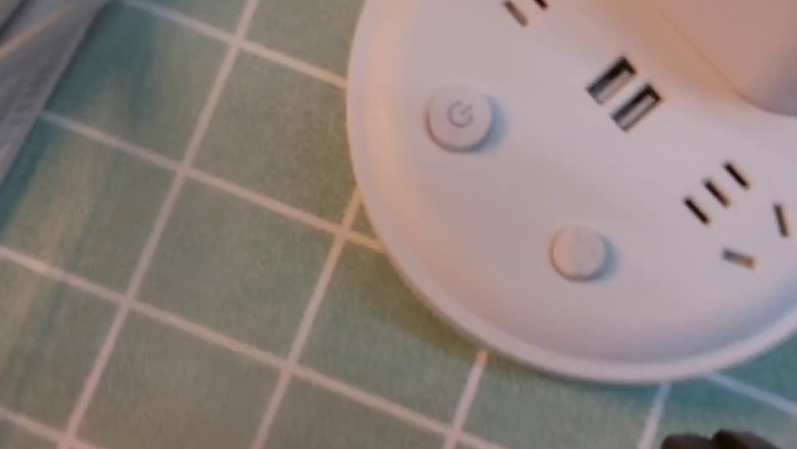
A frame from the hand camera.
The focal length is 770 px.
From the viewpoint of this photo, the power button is eighteen centimetres away.
